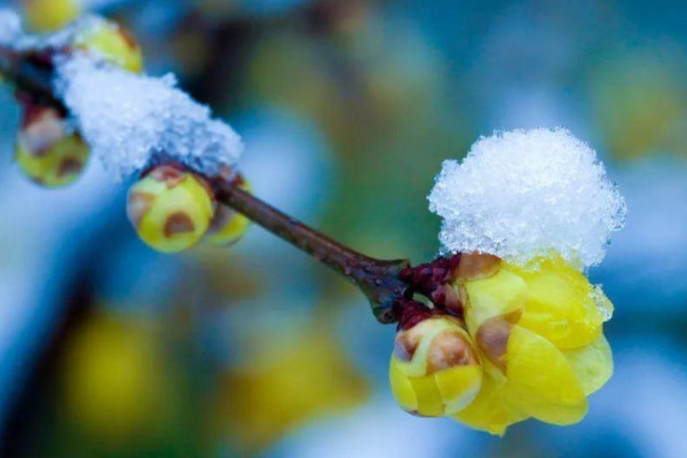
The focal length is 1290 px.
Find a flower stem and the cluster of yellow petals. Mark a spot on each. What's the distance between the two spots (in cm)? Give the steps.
Flower stem: at (325, 250), depth ≈ 11.7 cm
Cluster of yellow petals: at (512, 349), depth ≈ 10.5 cm
Difference in the image plane ≈ 1.7 cm
Depth difference = 11.7 - 10.5 = 1.2 cm
Total distance = √(difference in the image plane² + depth difference²) = √(1.7² + 1.2²) = 2.1 cm
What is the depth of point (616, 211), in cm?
11.0
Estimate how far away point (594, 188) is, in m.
0.109
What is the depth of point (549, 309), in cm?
10.5
